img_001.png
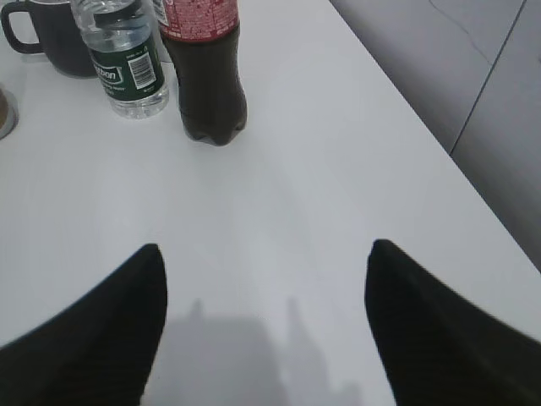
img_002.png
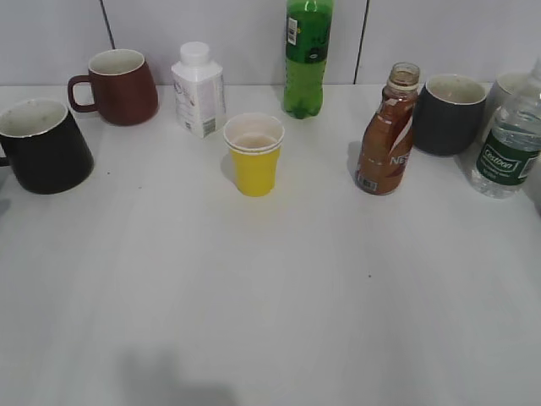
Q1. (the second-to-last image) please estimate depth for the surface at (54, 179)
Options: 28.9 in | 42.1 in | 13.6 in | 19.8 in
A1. 13.6 in

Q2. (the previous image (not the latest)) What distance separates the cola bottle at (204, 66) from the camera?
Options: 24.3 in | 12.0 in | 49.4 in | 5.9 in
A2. 12.0 in

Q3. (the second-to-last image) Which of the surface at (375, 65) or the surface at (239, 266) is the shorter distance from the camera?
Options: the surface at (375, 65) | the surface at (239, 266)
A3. the surface at (239, 266)

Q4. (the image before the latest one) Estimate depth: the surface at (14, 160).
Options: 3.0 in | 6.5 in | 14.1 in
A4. 14.1 in

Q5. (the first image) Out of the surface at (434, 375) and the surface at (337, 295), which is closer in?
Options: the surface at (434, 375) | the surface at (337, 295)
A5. the surface at (434, 375)

